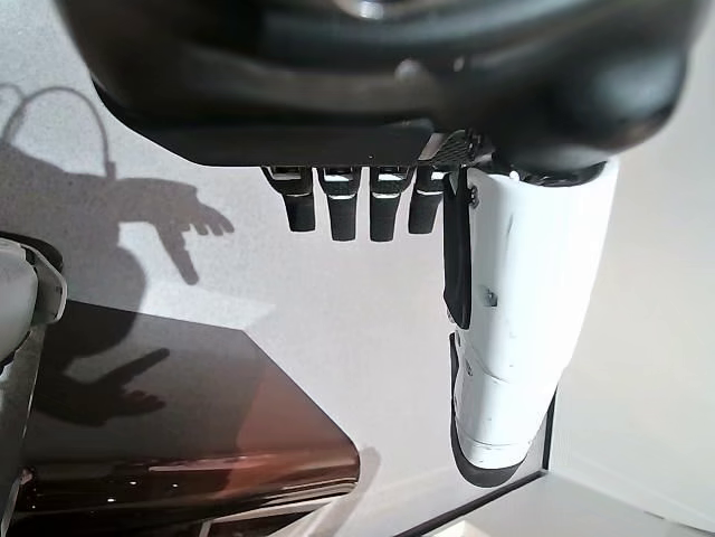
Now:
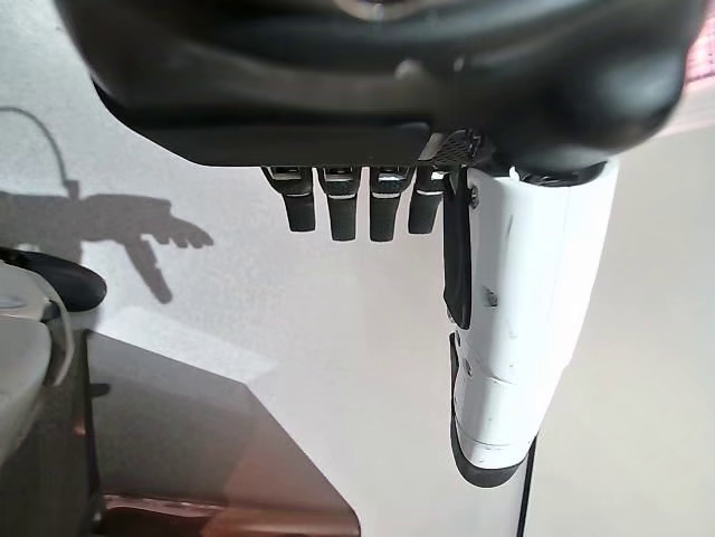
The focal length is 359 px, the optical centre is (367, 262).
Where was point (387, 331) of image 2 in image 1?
[388, 258]
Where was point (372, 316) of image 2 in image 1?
[369, 244]
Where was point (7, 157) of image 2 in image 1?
out of view
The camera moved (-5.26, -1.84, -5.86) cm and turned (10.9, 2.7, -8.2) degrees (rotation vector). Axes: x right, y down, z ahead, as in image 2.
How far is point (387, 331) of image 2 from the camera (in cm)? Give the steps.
In image 1: (388, 258)
Lens distortion: small
Corrected for the turn = (388, 258) rotated by (-10.9, -2.7, 8.2) degrees = (367, 329)
Disparity in x = 367 - 387 = -20 px
Pixels from centre = 367 - 367 = 0 px
Depth = (focal length * move right - pixels from centre * move ahead) / disparity = (359 * (-5.26) - 0 * (-5.86)) / (-20) = (-1888.34 - 0) / (-20) = -1888.34 / (-20) = 94.4 cm
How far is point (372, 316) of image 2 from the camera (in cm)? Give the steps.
In image 1: (369, 244)
Lens distortion: small
Corrected for the turn = (369, 244) rotated by (-10.9, -2.7, 8.2) degrees = (350, 312)
Disparity in x = 350 - 372 = -22 px
Pixels from centre = 350 - 367 = -17 px
Depth = (focal length * move right - pixels from centre * move ahead) / disparity = (359 * (-5.26) - (-17) * (-5.86)) / (-22) = (-1888.34 - 99.62) / (-22) = -1987.96 / (-22) = 90.4 cm
